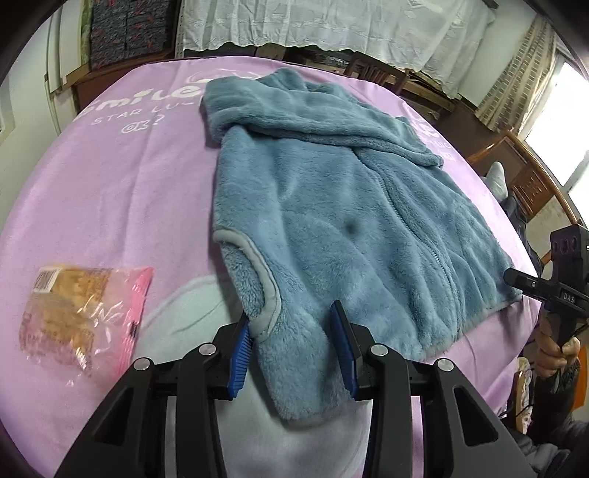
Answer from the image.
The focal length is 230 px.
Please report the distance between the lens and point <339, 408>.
9.2 cm
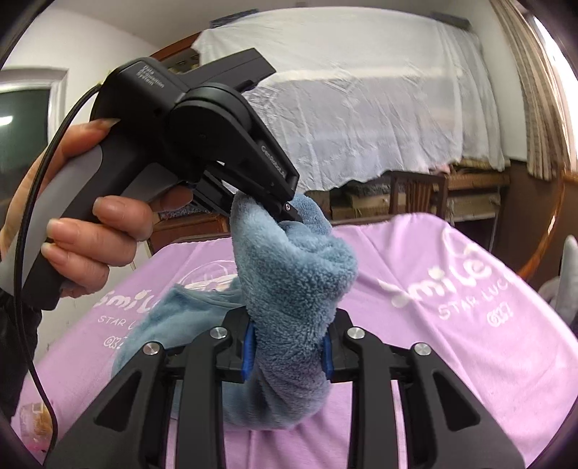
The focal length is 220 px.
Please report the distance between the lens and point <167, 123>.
8.4 cm
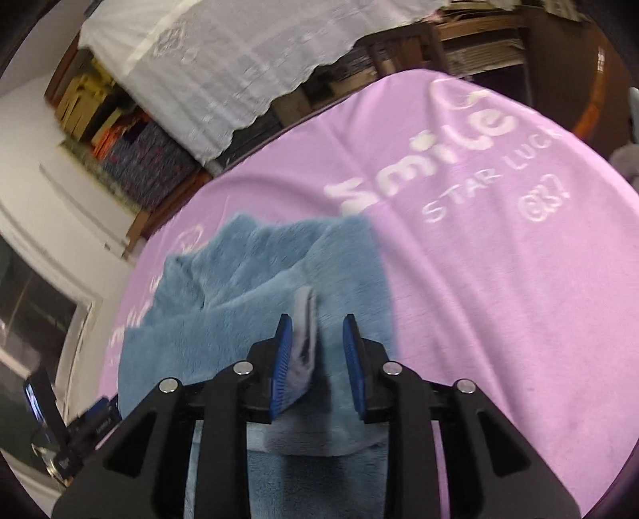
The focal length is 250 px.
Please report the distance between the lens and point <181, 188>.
116.3 cm
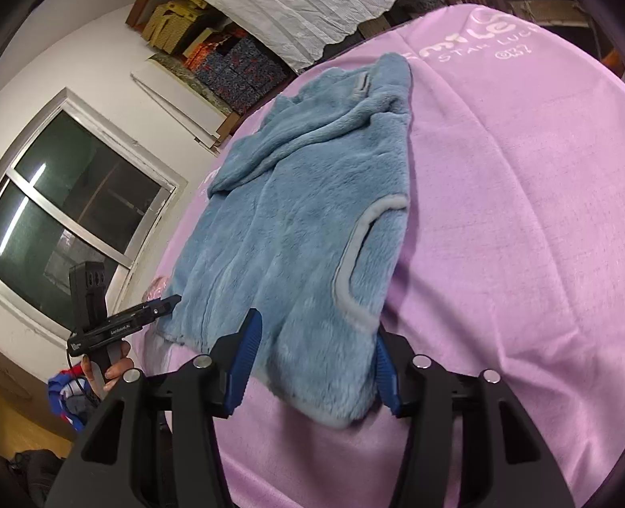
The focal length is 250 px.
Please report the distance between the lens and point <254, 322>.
10.9 cm
